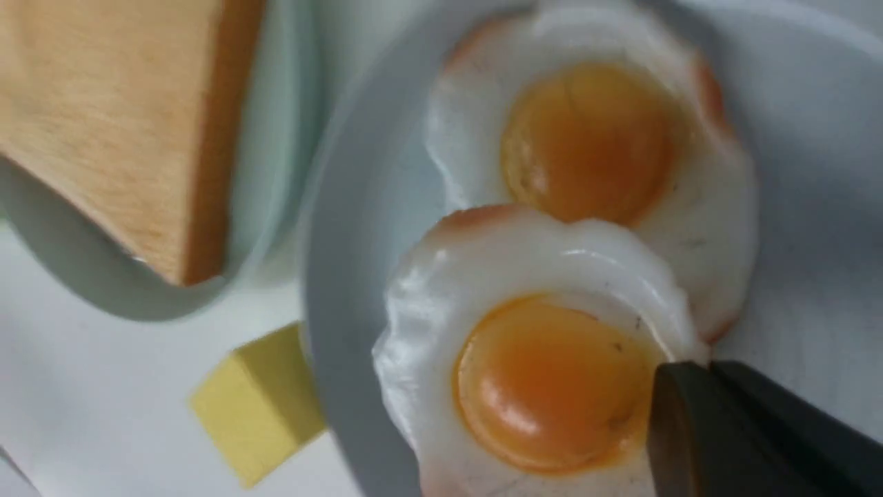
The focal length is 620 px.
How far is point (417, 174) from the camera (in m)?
0.172
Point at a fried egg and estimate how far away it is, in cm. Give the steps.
Position in the image: (577, 130)
Endpoints: (447, 60), (757, 215)
Span in pixels = √((757 − 447)² + (215 − 60)²) = 347 px
Actual span ≈ 7.8 cm
Distance = focal length × actual span / span in pixels = 620 × 7.8 / 347 = 13.9 cm
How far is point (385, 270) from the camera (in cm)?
18.8
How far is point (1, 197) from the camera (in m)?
0.257
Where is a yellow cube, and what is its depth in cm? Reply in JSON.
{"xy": [252, 402], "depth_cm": 18.6}
